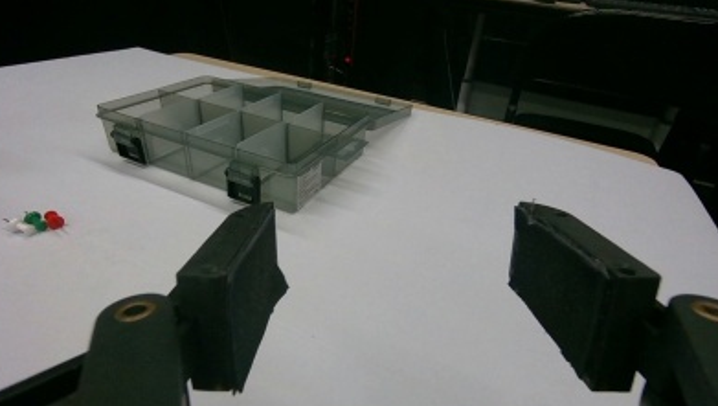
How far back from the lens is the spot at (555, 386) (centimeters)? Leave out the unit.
18.9
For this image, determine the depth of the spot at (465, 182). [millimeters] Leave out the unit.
362
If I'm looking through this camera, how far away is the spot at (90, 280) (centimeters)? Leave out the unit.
22.1
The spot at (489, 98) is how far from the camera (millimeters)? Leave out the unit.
1629
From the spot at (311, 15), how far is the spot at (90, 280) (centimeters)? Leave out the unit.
166.4
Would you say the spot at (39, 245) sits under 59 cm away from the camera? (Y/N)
Y
